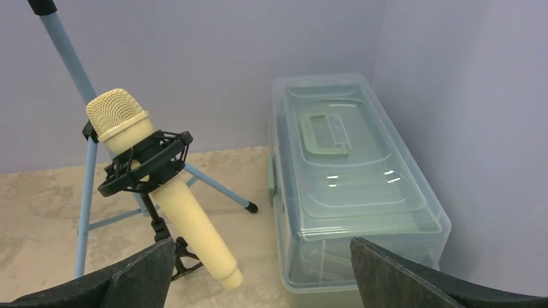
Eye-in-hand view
[request] Which side would I find the tripod at [66, 55] on relative to my fingers, left or right?
[reply] left
[request] How far off is the tripod at [66, 55] from whoever took this picture in cm? A rough figure will do. Number only.
[reply] 39
[request] How far ahead of the fingertips, along the gripper's axis, is the cream microphone in cm? A rough figure will do. Number only.
[reply] 14
[request] The cream microphone left of the gripper? (Y/N)
[reply] Y
